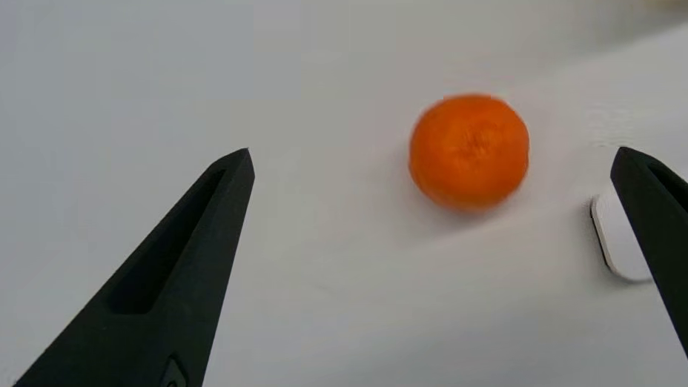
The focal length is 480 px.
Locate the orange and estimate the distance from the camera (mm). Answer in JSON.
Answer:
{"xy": [470, 151], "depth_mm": 254}

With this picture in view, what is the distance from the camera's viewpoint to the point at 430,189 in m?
0.272

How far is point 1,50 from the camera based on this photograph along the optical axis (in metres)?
0.404

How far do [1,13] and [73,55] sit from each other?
73 millimetres

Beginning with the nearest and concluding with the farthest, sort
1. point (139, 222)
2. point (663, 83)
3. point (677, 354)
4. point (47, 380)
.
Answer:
point (47, 380), point (677, 354), point (663, 83), point (139, 222)

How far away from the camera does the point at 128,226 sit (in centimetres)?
36.5

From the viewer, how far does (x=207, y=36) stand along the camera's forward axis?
0.374 metres

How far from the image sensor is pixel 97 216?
0.370 meters

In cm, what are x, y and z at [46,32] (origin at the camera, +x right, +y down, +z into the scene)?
(-23.0, -12.6, 39.9)

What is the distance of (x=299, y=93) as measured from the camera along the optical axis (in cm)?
35.4

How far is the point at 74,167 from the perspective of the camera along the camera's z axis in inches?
14.92

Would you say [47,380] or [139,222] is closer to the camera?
[47,380]

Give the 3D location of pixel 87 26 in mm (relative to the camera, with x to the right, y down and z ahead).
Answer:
(-198, -130, 393)

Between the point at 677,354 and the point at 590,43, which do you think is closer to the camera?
the point at 677,354

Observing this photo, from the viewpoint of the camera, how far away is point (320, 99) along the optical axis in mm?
351

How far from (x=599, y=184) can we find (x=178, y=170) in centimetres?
29.8

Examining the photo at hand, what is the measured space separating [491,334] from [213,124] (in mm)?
246

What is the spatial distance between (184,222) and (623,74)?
324 millimetres
